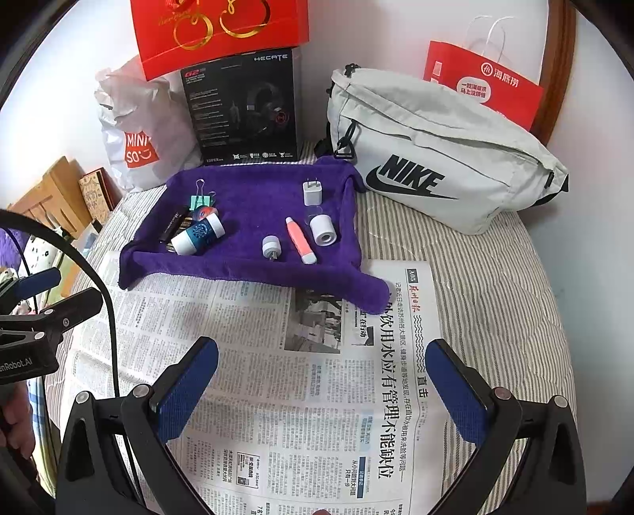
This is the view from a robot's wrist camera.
Need depth of the point at (x=306, y=416) from the camera. Answer: Looks like 202 mm.
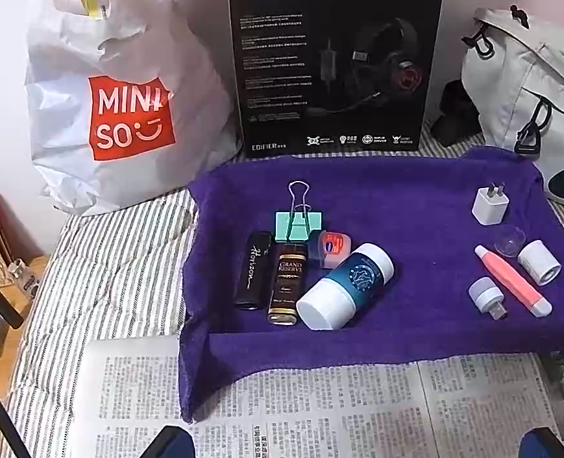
Need depth of the point at (x=309, y=141) from the camera. Answer: Looks like 463 mm.
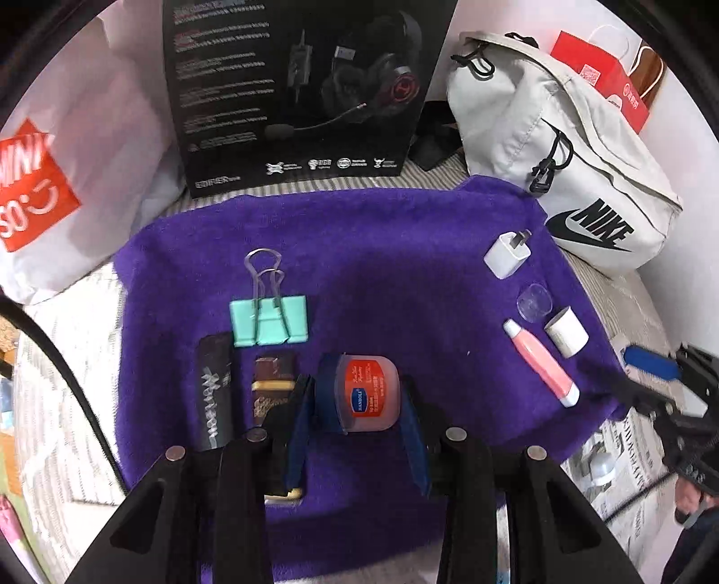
Need depth of the point at (x=128, y=348) from the camera. Answer: Looks like 107 mm.
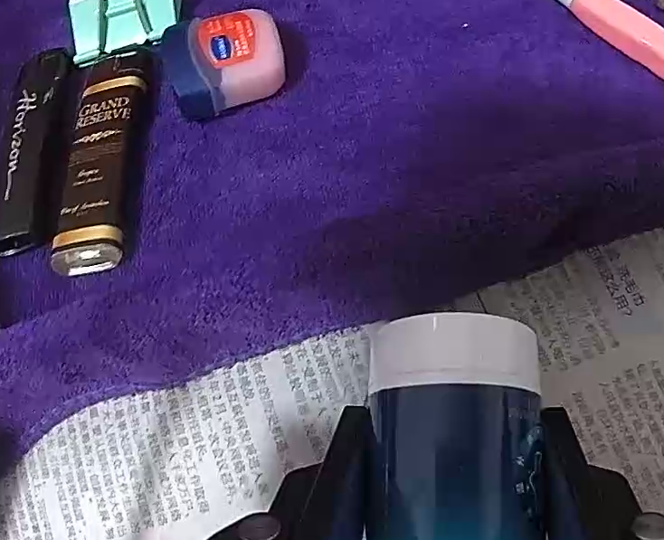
Need depth of the point at (x=553, y=213) from the camera. Answer: Looks like 110 mm.
